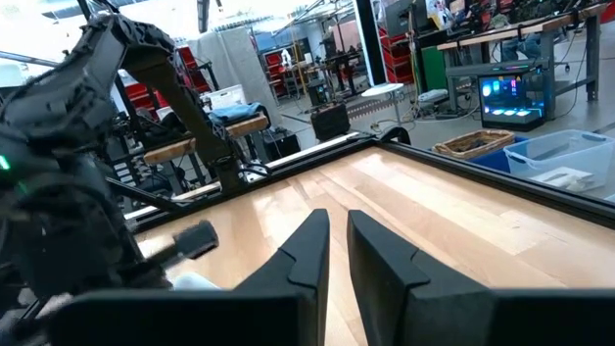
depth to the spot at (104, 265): 22.6 cm
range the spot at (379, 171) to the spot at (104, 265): 49.8 cm
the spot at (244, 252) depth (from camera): 47.4 cm
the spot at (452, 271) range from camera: 6.4 cm
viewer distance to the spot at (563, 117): 270.6 cm
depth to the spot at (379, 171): 62.7 cm
